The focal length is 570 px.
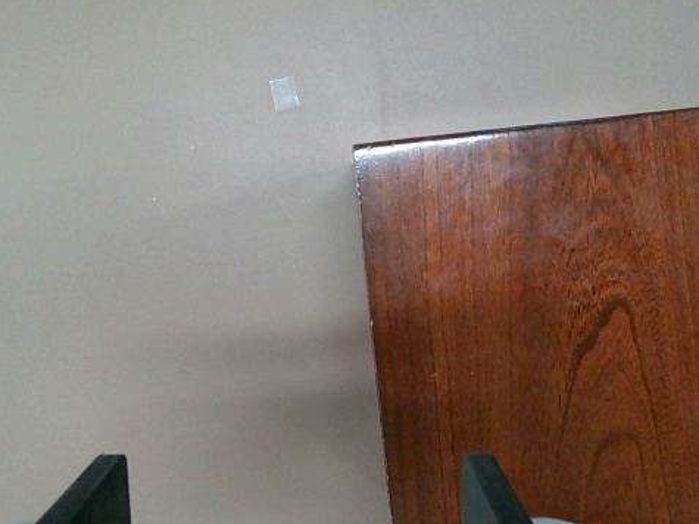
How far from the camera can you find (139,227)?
22.32 inches

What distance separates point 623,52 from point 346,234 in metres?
0.318

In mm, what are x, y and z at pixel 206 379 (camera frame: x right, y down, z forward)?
(-147, 120, 583)

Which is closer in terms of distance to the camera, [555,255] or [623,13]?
[555,255]

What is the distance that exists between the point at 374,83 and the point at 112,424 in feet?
1.444

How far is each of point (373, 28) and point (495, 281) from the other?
308mm

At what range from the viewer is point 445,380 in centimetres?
36.9

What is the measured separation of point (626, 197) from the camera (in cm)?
35.7

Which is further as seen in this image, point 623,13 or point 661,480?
point 623,13

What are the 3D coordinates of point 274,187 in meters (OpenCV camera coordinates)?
(-0.075, -0.074, 0.563)

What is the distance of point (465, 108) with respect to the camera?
555 mm

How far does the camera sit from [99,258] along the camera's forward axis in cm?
57.0

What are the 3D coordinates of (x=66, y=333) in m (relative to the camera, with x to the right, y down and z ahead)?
(-0.292, 0.074, 0.579)

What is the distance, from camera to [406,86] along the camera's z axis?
1.813 ft

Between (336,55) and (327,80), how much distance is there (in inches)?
0.99

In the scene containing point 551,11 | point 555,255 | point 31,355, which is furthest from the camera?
point 31,355

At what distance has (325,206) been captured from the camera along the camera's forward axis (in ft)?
1.854

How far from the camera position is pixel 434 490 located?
376 mm

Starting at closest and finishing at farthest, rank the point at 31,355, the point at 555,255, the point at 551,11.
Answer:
the point at 555,255, the point at 551,11, the point at 31,355

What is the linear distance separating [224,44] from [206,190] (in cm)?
14.2

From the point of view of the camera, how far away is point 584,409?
0.371m

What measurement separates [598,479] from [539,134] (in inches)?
8.91

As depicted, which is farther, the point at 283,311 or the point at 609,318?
the point at 283,311
